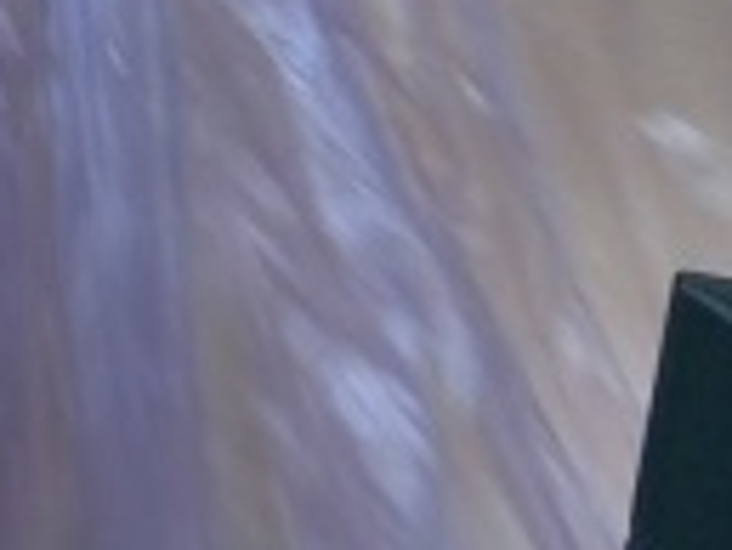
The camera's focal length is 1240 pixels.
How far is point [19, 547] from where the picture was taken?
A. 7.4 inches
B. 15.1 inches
A
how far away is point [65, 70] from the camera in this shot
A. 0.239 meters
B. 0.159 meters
A
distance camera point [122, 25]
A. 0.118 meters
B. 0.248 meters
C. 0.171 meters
B
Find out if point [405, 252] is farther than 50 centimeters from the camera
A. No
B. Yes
A
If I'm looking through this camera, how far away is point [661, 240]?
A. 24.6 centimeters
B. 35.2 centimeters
A
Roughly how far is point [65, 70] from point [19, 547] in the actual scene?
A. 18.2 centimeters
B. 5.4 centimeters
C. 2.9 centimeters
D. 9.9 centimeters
D
